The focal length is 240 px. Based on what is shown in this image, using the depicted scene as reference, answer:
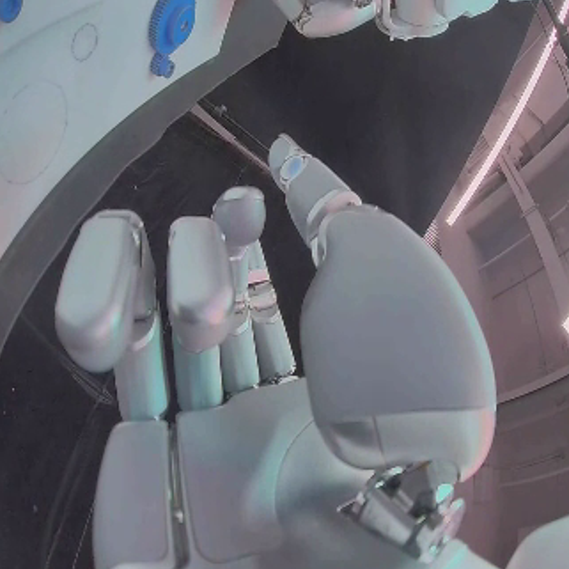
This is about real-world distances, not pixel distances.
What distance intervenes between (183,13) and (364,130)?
1.009 metres

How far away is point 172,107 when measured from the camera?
0.925 feet

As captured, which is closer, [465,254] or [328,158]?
[328,158]

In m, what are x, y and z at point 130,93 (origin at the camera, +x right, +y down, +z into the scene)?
(-0.159, -0.146, 0.177)

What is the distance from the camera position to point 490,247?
1.989 metres

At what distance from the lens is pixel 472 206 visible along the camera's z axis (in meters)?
2.022

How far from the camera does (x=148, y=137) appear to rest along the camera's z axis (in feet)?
0.869

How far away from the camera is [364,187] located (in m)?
1.135

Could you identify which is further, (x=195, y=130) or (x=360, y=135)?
(x=360, y=135)

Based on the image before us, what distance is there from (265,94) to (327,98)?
27.7 cm

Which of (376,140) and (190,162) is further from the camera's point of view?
(376,140)

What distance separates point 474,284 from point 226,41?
263.1cm

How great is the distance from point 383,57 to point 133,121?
1.009 metres

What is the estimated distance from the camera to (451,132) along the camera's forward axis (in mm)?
893

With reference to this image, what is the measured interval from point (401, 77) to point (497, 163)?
2.039 m

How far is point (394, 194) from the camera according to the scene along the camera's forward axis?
114.3 cm

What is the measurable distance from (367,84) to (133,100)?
0.990m

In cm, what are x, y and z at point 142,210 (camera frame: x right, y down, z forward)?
(-44.7, -17.3, 65.8)

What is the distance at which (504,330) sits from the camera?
6.003 ft

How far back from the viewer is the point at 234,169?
83.2 centimetres

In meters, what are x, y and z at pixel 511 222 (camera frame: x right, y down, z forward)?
(2.419, -0.437, 1.794)
